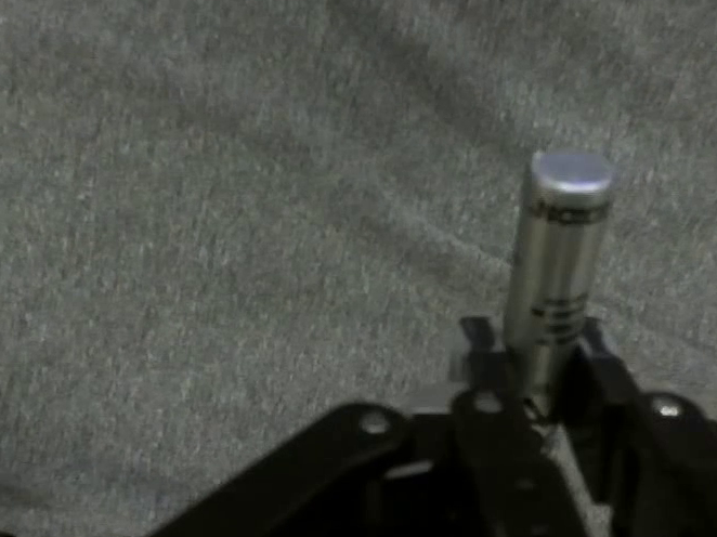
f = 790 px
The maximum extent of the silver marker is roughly 47 mm.
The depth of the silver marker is 143 mm.
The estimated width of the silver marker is 15 mm.
